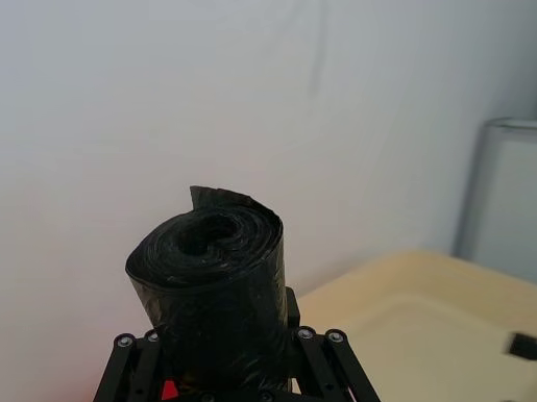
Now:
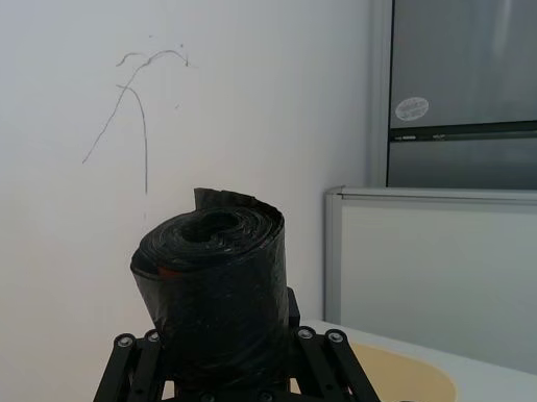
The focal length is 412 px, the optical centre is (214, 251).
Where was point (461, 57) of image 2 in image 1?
out of view
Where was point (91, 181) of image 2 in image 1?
[274, 72]
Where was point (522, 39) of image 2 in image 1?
out of view
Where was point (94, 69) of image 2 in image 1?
out of view
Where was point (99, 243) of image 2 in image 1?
[271, 132]
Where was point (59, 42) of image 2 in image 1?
out of view
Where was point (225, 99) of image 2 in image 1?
[407, 0]
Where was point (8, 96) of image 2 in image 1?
out of view
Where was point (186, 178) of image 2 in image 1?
[354, 82]
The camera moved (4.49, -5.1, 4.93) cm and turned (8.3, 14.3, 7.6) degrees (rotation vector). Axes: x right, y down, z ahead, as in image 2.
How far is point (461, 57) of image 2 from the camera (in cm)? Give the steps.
In image 1: out of view, so can't triangulate
Estimated depth ≈ 79.9 cm
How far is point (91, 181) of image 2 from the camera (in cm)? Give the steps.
In image 1: (274, 72)
Lens distortion: small
Without the rotation = (274, 72) rotated by (-8.3, -14.3, -7.6) degrees = (151, 140)
Shift in x = 151 − 91 = 60 px
Pixels from centre = 151 − 214 = -63 px
Depth = (focal length × move right − pixels from centre × move ahead) / shift = (412 × 4.49 − (-63) × 4.93) / 60 = (1849.88 − (-310.59)) / 60 = 2160.47 / 60 = 36.0 cm
